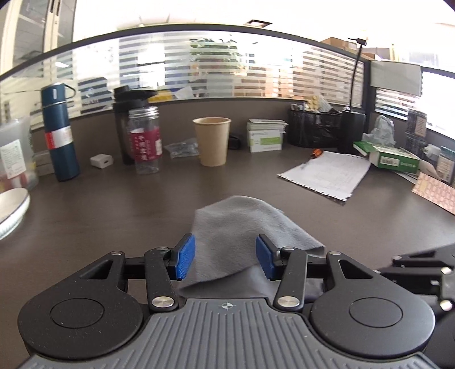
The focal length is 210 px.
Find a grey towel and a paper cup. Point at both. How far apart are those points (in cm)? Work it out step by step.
Grey towel: pixel (236, 224), depth ≈ 21.2 cm
Paper cup: pixel (212, 140), depth ≈ 41.2 cm
Offset across the image ≈ 13.7 cm
Depth offset = 41.2 - 21.2 = 20.0 cm
Straight-line distance = √(offset across the image² + depth offset²) = √(13.7² + 20.0²) = 24.2 cm
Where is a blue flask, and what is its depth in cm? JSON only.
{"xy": [60, 133], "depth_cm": 34.6}
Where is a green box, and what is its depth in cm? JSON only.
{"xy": [392, 159], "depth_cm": 40.3}
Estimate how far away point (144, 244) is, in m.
0.230
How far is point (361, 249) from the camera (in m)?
0.210
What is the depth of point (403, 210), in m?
0.274
